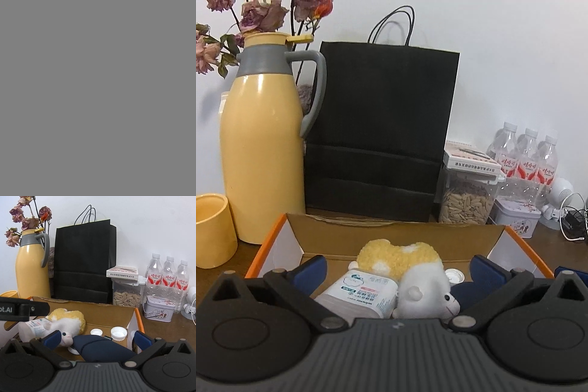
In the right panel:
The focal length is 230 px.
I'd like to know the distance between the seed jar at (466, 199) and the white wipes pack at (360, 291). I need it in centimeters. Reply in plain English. ~27.8cm
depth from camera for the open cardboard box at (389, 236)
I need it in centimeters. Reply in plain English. Approximately 29.5cm.
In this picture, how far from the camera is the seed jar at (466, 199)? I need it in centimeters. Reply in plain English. The camera is 39.9cm from the seed jar at (466, 199).
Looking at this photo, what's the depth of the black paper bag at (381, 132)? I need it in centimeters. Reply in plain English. The camera is 38.1cm from the black paper bag at (381, 132).
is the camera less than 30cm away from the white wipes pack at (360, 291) Yes
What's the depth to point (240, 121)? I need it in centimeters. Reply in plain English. 23.1cm.
